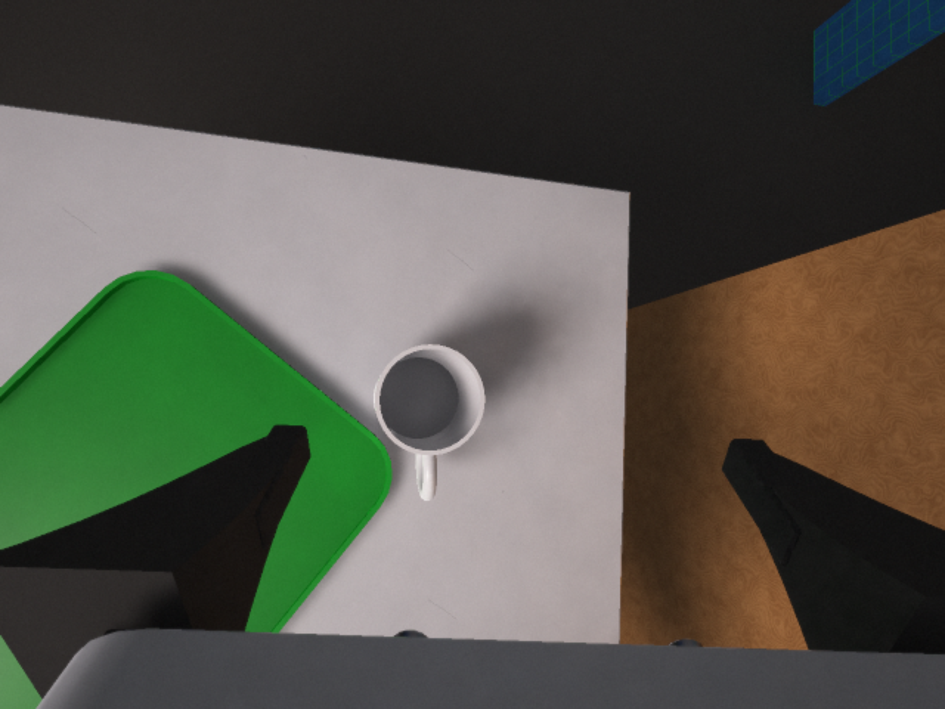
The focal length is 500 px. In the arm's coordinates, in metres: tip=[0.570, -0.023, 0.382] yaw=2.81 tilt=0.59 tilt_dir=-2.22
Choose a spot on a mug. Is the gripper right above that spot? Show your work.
Mug: at (428, 405)
Where the gripper would land: (410, 407)
Offset right in the picture ≈ 0.015 m
Offset up in the picture ≈ 0.002 m
Picture right, in the arm's axes = (cos(yaw), sin(yaw)) = (cos(2.81), sin(2.81)) = (-0.946, 0.326)
Picture up, in the arm's axes = (-sin(yaw), cos(yaw)) = (-0.326, -0.946)
Move = offset right · picture right + offset up · picture up = 0.015 · (-0.946, 0.326) + 0.002 · (-0.326, -0.946) = (-0.015, 0.003) m
Target = tip + move = (0.570, -0.023) + (-0.015, 0.003) = (0.555, -0.020) m
Distance to move = √((-0.015)² + 0.003²) = 0.015 m
Lined up (within 0.02 m)? 0.015 < 0.02, so yes
